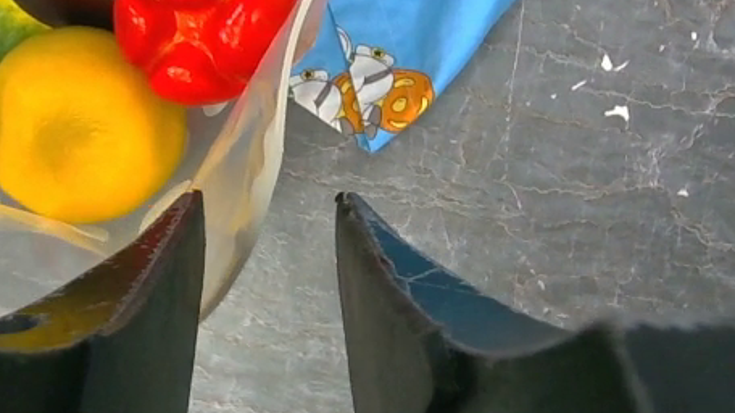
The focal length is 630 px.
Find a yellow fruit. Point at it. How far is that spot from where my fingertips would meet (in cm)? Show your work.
Where the fingertips would meet: at (269, 200), depth ≈ 14.9 cm
Yellow fruit: at (81, 139), depth ≈ 22.0 cm
Ahead = object depth - fingertip depth = 22.0 - 14.9 = 7.1 cm
Right of the fingertips ≈ -6.7 cm
Down from the fingertips ≈ -1.3 cm
Straight-line distance = sqrt(ahead^2 + right^2 + down^2) = sqrt(7.1^2 + (-6.7)^2 + (-1.3)^2) = 9.8 cm
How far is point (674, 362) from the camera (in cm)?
3.3
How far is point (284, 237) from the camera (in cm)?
32.3
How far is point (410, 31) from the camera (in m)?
0.324
